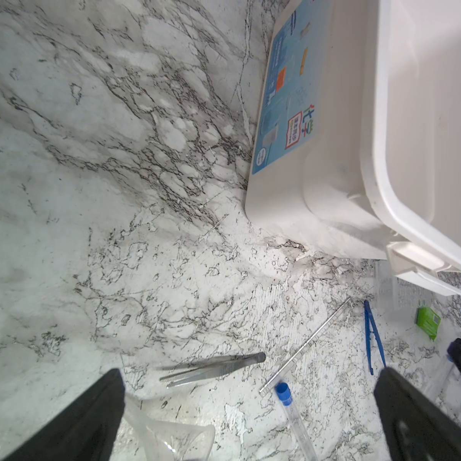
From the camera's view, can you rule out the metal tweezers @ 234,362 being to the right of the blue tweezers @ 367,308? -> Yes
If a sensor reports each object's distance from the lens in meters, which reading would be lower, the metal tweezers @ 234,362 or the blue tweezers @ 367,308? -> The metal tweezers
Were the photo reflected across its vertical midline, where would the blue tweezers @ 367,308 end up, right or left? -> Left
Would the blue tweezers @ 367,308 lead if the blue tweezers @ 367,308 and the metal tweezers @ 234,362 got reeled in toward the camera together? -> No
